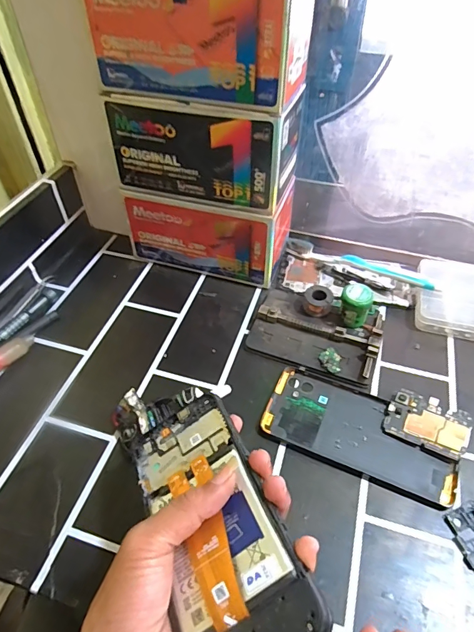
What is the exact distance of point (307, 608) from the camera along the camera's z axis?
0.614 ft

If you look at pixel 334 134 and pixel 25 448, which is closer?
pixel 25 448

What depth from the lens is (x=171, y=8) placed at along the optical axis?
322mm

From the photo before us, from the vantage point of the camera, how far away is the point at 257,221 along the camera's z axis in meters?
0.427

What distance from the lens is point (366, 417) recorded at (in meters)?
0.371

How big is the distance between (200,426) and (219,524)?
7.3 cm

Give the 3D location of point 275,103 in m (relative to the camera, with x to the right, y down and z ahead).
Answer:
(0.032, -0.176, 0.345)

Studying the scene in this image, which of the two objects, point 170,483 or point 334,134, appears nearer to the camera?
point 170,483

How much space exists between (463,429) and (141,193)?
38.7 cm

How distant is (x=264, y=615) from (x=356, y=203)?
42.0 centimetres

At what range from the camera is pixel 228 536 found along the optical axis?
224 millimetres

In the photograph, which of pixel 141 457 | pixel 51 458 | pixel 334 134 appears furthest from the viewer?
pixel 334 134

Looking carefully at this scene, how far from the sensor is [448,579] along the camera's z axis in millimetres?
291

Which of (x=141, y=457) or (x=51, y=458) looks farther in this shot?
(x=51, y=458)

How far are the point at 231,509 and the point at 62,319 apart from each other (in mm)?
311

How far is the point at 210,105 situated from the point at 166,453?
29.1 centimetres

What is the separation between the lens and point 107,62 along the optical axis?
14.38 inches

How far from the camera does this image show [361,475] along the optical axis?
341 mm

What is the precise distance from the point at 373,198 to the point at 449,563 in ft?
1.180

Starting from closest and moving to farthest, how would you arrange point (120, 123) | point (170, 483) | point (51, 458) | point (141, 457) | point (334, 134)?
1. point (170, 483)
2. point (141, 457)
3. point (51, 458)
4. point (120, 123)
5. point (334, 134)

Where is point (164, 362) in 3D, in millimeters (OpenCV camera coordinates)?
(-73, 47, 418)

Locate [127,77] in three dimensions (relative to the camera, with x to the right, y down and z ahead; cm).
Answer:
(-9.7, -21.2, 36.8)

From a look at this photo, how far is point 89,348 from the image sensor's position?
42.6 cm
